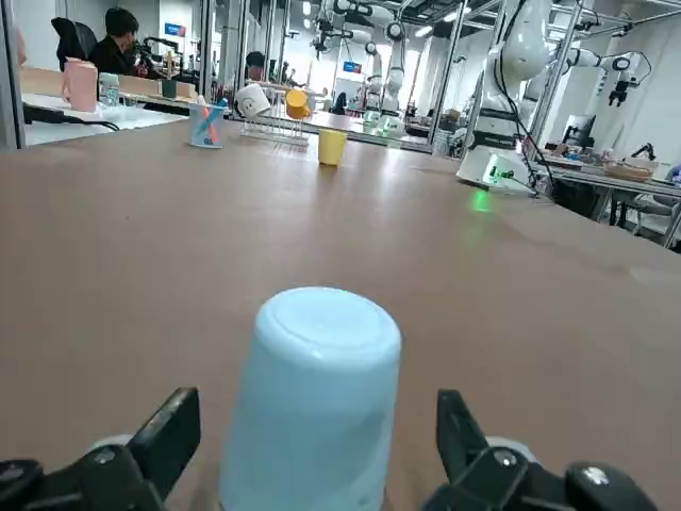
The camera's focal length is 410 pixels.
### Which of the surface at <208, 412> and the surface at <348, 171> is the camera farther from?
surface at <348, 171>

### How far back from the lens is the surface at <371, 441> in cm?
15.4

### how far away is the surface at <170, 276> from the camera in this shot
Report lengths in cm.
34.7

